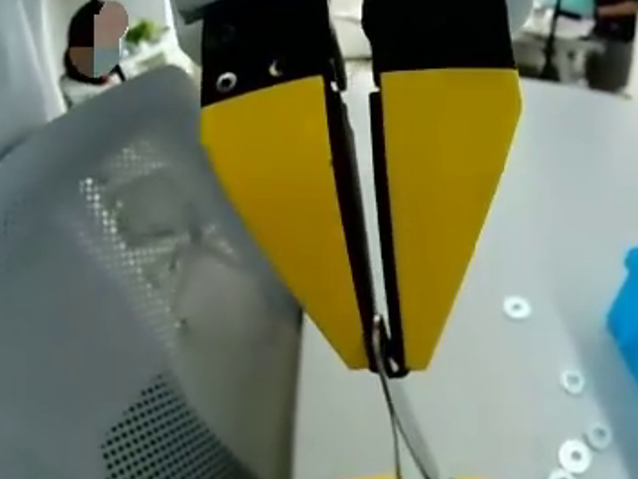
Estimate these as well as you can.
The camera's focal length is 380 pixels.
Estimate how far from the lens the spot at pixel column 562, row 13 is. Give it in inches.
54.0in

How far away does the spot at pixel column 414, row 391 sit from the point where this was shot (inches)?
6.8in

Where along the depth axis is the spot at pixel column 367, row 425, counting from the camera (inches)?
6.4in

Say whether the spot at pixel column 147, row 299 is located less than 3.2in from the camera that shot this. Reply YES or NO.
NO

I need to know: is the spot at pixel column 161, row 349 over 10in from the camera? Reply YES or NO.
NO

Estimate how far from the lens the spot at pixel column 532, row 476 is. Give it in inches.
4.9in

